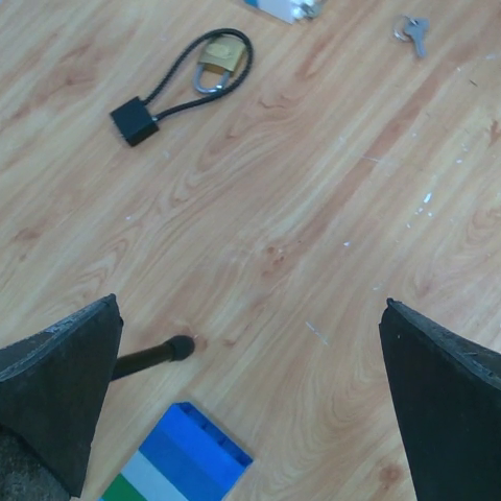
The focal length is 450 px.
To place the blue-green brick at (173,459) at the stand leg at (153,356), would a person move it down or up in the picture?
up
which way do i move the gripper sideways to get away from the blue-green brick at (173,459)?
right
In this wrist camera shot, should the stand leg at (153,356) be moved to the right or to the left to line up with the gripper?
right
